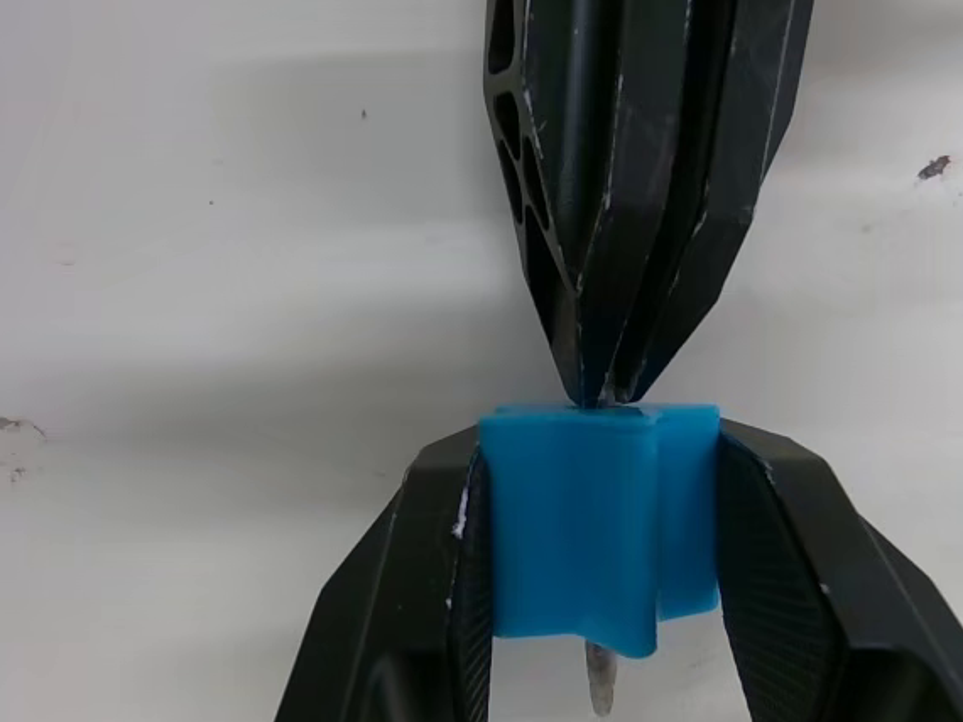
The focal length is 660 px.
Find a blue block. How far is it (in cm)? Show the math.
Location: (603, 492)
Opposite edges: (599, 410), (599, 643)
Apparent span = 643 - 410 = 233 px
True span ≈ 2.9 cm
Depth = focal length * true span / apparent span = 660 * 2.9 / 233 = 8.2 cm
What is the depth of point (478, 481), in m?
0.080
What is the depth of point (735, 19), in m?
0.071
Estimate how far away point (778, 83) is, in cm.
7.3
